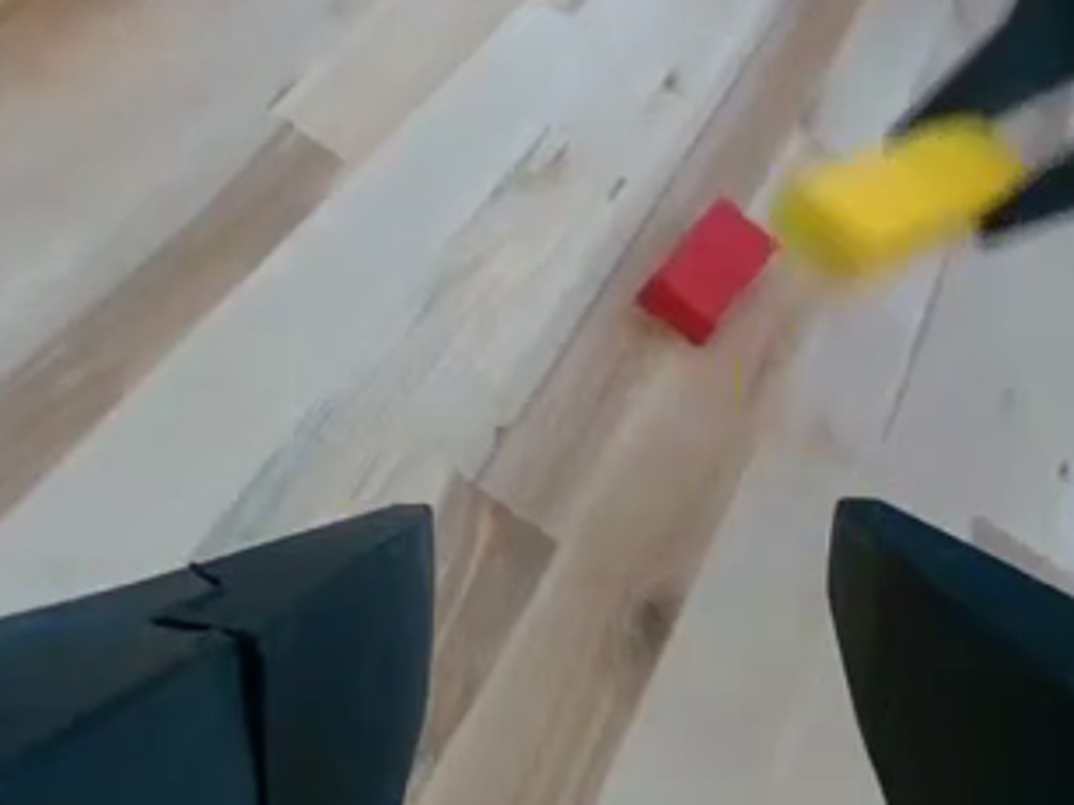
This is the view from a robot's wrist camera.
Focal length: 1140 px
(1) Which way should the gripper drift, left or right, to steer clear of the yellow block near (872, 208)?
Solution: Left
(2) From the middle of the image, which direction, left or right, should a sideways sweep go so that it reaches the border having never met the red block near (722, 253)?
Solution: Left
